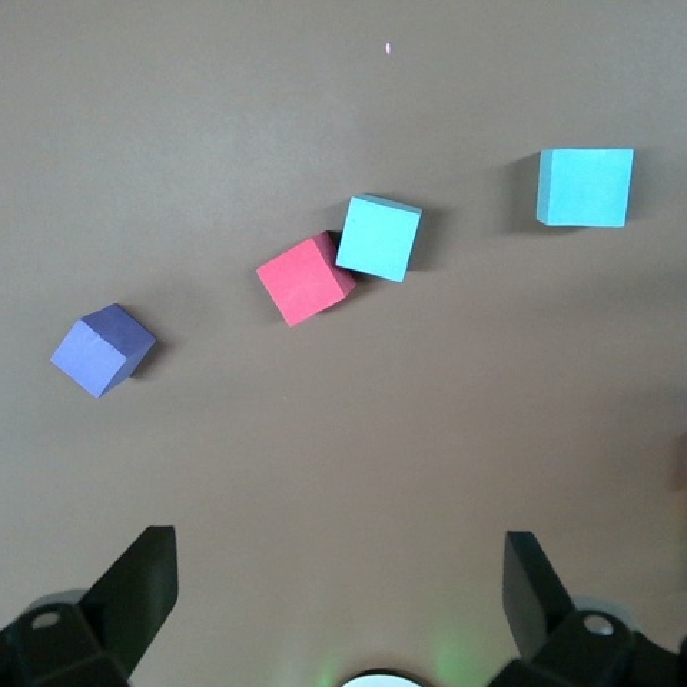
If the arm slides the blue cube located at 106,344 to the left in the image, does that move it toward or away from the light blue block located at 583,185? away from
Which side edge, left or right, would the blue cube located at 106,344 leave the frame through if it took the longest horizontal path out? right
Which way, left or right in the image, would the pink block located at 304,279 be shoved if the light blue block located at 583,185 were pushed straight into it? left
